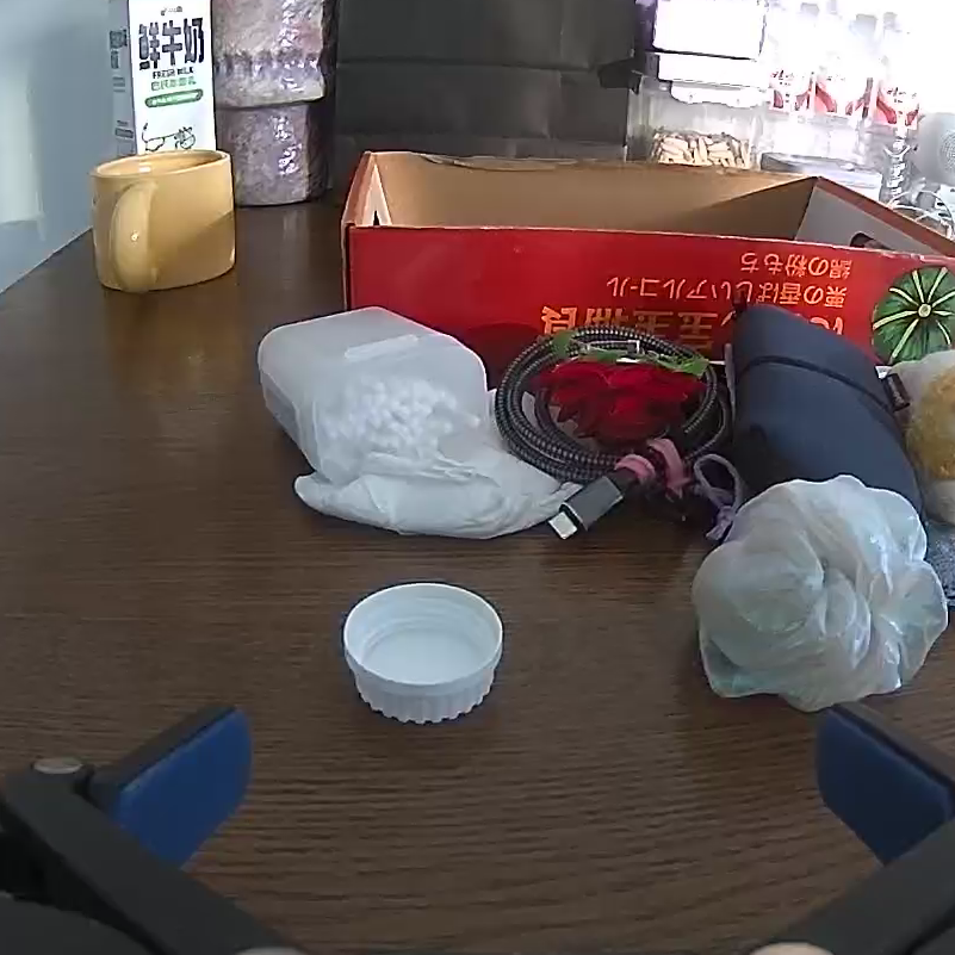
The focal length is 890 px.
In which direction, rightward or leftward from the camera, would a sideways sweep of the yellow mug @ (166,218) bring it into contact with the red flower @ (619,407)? rightward
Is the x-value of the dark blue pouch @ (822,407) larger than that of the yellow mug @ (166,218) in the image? yes
